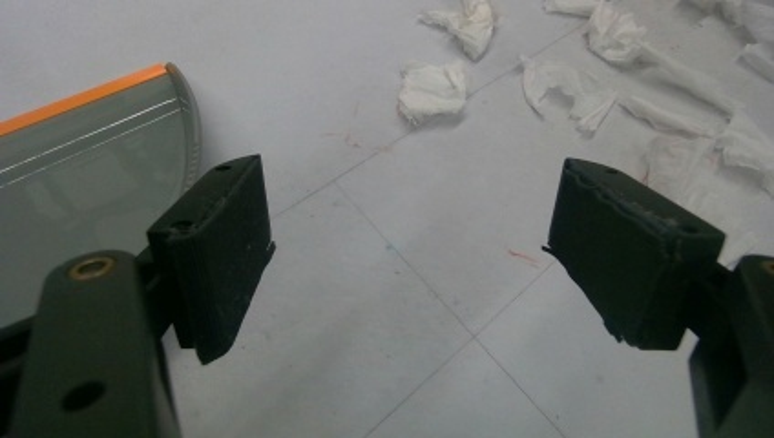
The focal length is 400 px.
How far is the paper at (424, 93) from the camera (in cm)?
21.8
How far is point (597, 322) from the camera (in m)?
0.16
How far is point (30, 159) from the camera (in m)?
0.18
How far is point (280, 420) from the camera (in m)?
0.14
